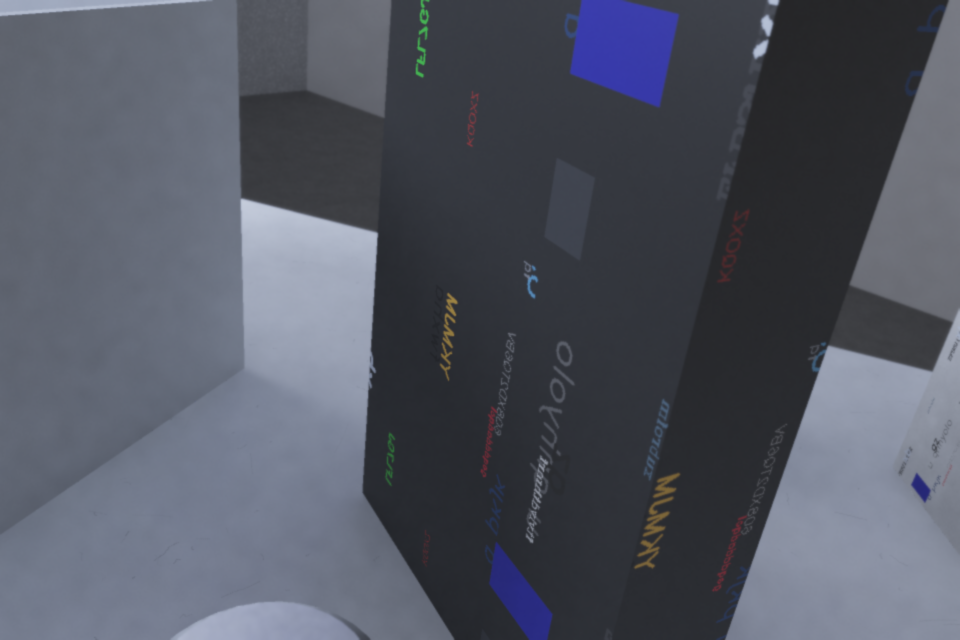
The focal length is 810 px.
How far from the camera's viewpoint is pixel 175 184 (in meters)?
0.41

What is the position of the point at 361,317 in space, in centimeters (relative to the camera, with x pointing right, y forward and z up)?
(-8.7, 59.4, 0.2)

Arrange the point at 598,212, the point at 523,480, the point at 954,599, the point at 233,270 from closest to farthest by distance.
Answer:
the point at 598,212 → the point at 523,480 → the point at 954,599 → the point at 233,270

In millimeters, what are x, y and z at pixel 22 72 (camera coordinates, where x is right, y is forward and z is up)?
(-177, 315, 96)

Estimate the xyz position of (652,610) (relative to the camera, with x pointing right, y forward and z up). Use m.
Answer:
(0.052, 0.246, -0.088)

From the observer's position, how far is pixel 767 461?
239mm

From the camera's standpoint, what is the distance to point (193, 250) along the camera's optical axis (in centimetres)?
43.8

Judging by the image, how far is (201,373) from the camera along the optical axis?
47.4 centimetres

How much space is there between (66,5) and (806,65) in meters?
0.43

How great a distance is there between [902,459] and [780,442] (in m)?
0.30

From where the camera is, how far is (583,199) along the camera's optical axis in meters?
0.22

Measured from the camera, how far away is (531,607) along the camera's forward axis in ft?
0.92

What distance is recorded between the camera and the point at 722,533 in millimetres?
245

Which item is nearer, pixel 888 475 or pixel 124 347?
pixel 124 347

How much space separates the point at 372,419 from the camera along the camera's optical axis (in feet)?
1.29

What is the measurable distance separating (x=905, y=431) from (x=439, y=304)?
38.1 centimetres

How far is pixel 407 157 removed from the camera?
0.32m

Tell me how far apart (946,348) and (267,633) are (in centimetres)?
42.0

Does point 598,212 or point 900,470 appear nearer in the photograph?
point 598,212

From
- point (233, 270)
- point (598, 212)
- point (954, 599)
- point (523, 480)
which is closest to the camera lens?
point (598, 212)

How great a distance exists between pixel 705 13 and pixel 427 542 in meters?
0.25

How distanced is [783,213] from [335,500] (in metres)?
0.29

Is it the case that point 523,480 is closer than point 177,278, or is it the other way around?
point 523,480
